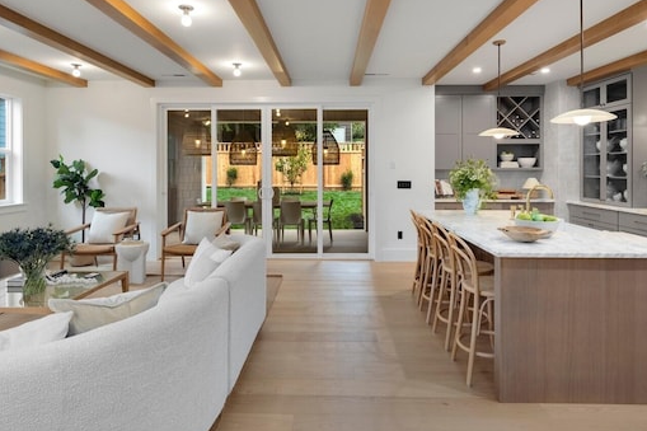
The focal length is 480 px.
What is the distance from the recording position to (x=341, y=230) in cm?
704

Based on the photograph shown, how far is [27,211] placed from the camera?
6.53 m

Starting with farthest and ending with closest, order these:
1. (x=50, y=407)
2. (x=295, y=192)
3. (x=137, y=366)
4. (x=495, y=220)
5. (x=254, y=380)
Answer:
(x=295, y=192)
(x=495, y=220)
(x=254, y=380)
(x=137, y=366)
(x=50, y=407)

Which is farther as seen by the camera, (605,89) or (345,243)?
(345,243)

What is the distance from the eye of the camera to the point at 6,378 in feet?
4.13

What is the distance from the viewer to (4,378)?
126 cm

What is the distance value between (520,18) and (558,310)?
267cm

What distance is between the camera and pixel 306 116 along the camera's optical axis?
22.5 ft

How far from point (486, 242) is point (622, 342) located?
85cm

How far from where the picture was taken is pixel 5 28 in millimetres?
4411

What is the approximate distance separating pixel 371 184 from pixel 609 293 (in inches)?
175

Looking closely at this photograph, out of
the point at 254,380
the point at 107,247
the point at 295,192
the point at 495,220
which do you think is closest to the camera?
the point at 254,380

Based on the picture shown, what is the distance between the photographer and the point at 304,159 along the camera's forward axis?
691 centimetres

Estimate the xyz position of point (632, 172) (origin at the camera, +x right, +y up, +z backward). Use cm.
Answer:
(352, 49, -543)

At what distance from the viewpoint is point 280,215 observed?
696cm

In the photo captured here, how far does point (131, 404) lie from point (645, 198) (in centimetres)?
583

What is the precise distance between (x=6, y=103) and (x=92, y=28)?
9.35ft

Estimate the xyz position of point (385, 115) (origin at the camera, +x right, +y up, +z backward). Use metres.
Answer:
(0.88, 1.41, -6.68)

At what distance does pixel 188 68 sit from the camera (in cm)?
549

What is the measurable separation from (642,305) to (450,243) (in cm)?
110

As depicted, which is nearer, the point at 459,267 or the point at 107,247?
the point at 459,267

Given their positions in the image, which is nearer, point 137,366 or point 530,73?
point 137,366

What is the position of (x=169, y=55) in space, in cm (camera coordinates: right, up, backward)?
(-158, 165, -489)
